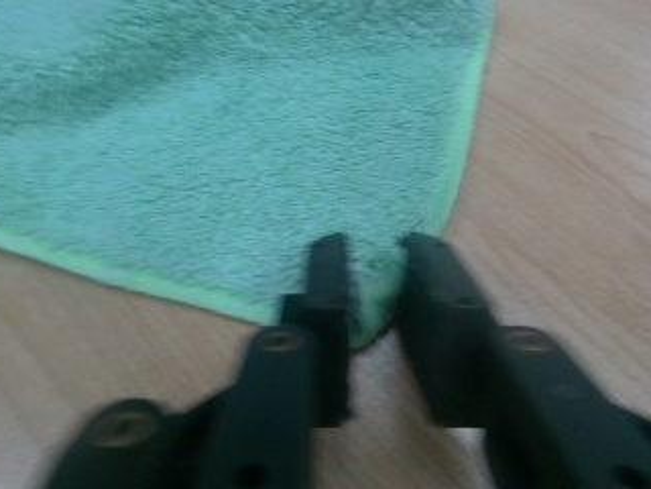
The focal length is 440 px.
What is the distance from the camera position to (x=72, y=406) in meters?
0.107

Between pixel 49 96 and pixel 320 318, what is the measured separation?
119 millimetres

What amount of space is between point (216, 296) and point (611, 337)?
94mm

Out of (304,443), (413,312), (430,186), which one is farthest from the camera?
(430,186)

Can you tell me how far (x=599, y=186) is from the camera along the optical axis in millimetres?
122

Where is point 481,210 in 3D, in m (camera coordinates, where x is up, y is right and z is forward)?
(0.009, 0.043, 0.121)

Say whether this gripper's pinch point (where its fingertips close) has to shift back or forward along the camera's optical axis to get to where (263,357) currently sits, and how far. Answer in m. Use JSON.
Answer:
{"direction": "back", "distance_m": 0.046}

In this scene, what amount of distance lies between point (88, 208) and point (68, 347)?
35 millimetres

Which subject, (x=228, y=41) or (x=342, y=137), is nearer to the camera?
(x=342, y=137)

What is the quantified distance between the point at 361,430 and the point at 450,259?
0.046m

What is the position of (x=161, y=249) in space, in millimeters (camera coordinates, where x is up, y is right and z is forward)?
(-1, -38, 103)

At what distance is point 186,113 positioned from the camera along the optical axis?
0.130m

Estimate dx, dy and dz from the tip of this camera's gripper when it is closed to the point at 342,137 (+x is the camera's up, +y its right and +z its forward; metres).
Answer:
(0.035, -0.007, 0.007)

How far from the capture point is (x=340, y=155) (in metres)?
0.116

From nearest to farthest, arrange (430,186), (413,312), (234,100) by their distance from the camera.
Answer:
1. (413,312)
2. (430,186)
3. (234,100)

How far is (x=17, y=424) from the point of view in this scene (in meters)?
0.106

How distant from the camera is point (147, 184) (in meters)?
0.116

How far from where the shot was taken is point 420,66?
5.23 inches

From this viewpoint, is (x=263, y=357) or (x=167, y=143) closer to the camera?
(x=263, y=357)

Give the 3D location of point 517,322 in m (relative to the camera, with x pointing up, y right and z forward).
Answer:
(-0.019, 0.048, 0.108)

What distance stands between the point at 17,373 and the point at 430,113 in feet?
0.414

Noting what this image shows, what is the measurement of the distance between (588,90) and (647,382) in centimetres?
8.8

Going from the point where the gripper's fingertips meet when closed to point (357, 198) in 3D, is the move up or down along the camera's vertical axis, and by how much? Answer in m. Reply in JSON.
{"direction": "up", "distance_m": 0.017}

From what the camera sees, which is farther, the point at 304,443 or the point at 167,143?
the point at 167,143

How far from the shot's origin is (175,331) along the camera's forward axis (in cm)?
11.3

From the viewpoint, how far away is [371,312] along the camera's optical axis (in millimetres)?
92

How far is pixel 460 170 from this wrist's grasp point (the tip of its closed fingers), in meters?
0.038
